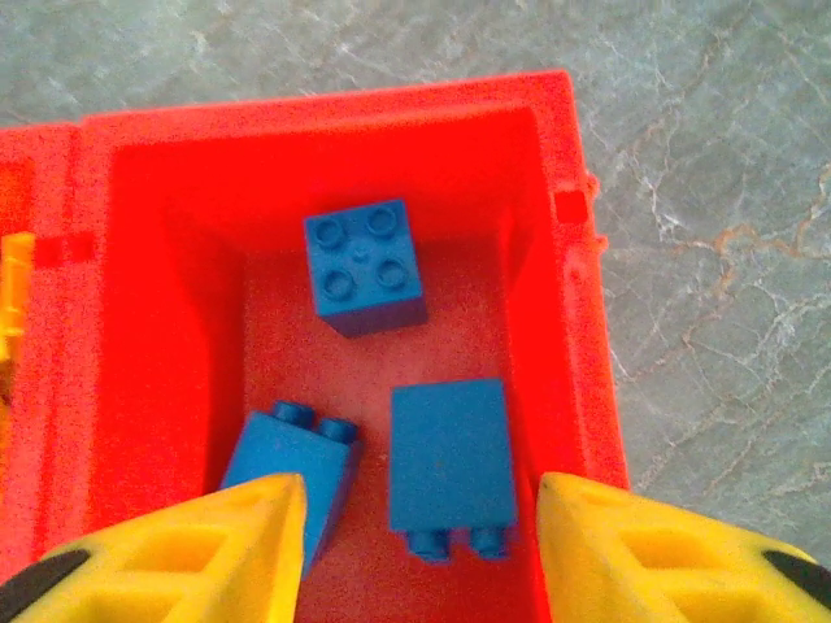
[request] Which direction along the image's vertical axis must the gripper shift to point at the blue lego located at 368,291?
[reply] up
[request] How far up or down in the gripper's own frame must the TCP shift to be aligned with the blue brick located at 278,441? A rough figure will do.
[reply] 3cm down
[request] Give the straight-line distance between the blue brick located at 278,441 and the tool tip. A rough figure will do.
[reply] 7cm
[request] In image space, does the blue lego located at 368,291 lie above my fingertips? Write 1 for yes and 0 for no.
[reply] 1
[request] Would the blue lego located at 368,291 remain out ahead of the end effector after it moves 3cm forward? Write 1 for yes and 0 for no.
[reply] 1
